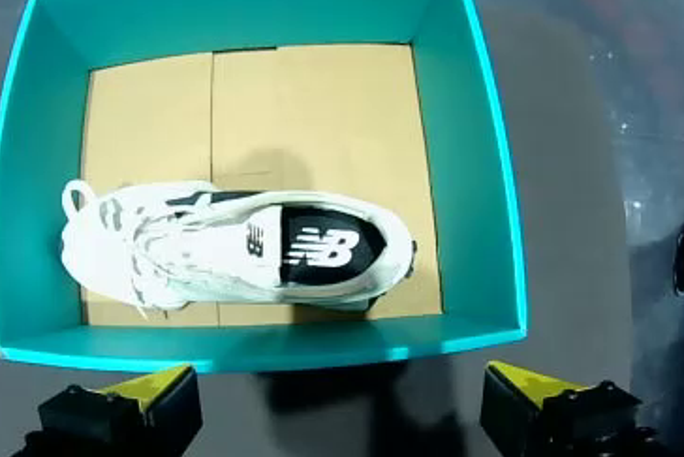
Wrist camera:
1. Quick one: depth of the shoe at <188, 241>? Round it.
26cm.
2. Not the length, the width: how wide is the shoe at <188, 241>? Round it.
7cm.
